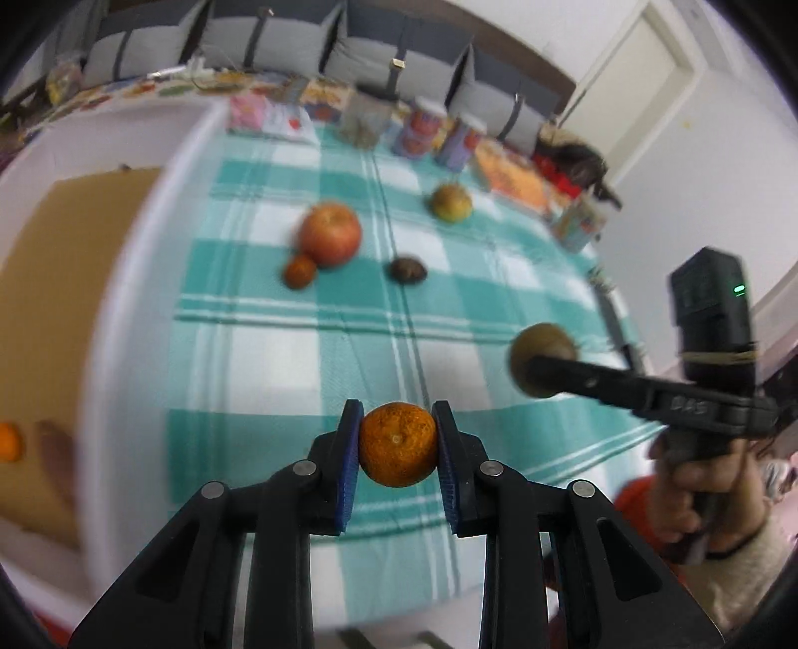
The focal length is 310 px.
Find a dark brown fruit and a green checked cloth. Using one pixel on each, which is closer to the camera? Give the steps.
Dark brown fruit: at (408, 270), depth ≈ 31.7 cm
Green checked cloth: at (280, 359), depth ≈ 23.7 cm
Depths: 23.7 < 31.7
Answer: green checked cloth
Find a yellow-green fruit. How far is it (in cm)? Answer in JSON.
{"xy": [451, 201], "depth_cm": 40.7}
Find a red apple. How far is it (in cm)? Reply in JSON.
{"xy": [330, 233], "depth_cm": 26.7}
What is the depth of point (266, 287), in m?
0.266
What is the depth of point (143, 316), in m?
0.133
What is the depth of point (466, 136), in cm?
49.6
